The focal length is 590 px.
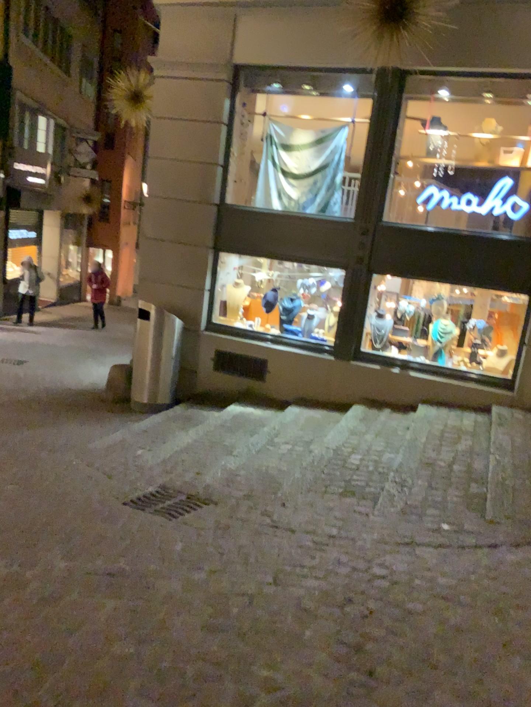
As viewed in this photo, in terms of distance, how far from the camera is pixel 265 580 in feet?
8.70

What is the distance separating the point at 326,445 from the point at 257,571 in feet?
6.69

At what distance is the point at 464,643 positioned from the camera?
7.22 feet

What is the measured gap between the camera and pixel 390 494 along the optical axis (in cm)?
373

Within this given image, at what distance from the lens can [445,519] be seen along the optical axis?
11.0ft

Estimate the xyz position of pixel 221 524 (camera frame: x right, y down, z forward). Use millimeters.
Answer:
(-241, 1000, 3285)

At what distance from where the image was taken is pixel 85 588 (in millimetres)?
2494

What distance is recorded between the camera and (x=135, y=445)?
4.77 m

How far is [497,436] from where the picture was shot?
4.70 meters

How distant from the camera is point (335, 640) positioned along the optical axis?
2199 mm

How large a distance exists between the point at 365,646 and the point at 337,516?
1.27 m

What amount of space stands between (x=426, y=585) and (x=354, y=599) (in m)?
0.37

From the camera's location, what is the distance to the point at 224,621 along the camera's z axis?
7.52 ft

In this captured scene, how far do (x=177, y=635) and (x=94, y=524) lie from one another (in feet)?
3.93

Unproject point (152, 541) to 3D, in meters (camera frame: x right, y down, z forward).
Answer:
(-0.58, 1.01, 3.02)

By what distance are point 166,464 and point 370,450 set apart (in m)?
1.55

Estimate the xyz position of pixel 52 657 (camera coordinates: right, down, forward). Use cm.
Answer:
(-73, 107, 202)
